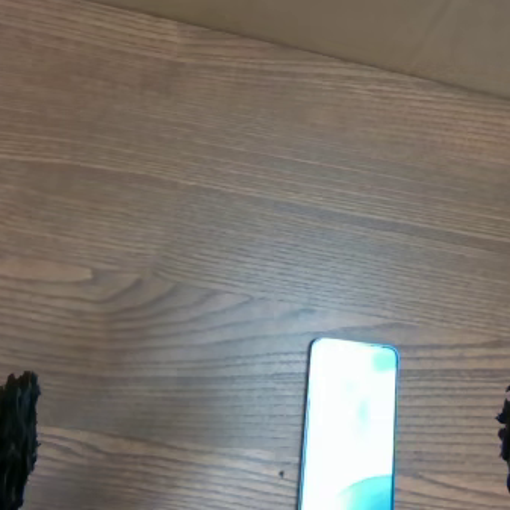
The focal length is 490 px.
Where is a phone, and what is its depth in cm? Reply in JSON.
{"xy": [353, 366], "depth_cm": 40.4}
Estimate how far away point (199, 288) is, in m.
0.41
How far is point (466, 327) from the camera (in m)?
0.44
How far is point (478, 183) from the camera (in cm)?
48.3
